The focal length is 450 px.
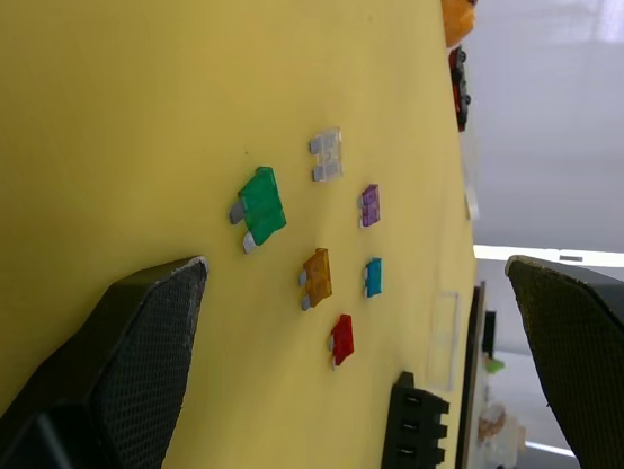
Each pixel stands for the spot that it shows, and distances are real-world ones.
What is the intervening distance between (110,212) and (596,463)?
0.305ft

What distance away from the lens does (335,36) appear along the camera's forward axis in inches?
6.74

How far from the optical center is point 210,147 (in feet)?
0.35

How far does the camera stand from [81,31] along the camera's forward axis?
0.07 meters

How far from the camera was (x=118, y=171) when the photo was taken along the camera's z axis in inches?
3.27

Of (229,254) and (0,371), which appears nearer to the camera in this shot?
(0,371)

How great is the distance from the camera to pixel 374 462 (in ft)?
0.82

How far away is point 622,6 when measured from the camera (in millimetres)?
761

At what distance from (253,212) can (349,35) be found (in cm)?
10.8

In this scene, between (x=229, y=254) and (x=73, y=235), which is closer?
(x=73, y=235)

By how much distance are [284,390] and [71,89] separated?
109 mm

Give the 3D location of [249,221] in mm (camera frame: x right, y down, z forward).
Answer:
(-17, -4, 117)

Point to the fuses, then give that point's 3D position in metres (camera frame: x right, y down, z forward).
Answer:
(315, 275), at (0.001, 0.014, 0.156)

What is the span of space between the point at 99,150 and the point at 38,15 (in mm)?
23

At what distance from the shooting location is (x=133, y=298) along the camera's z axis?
0.221ft

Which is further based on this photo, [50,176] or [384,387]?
[384,387]

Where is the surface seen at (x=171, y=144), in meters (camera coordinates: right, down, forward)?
(-0.031, -0.020, 0.095)

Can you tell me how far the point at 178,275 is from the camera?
0.265ft
